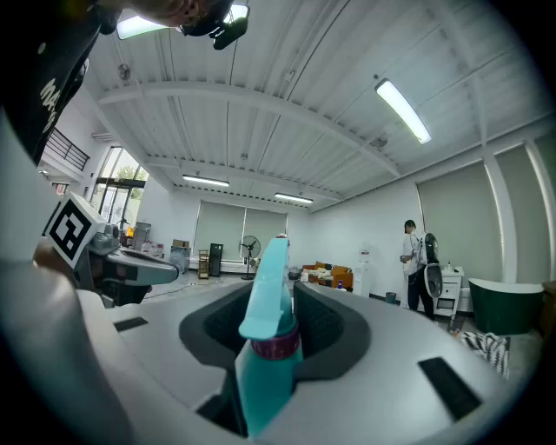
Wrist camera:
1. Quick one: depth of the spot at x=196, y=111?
Maybe 1.36m.
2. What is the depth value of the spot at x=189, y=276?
3.03m, roughly.
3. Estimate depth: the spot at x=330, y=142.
1.92m from the camera.
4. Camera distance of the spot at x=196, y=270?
3.76m.
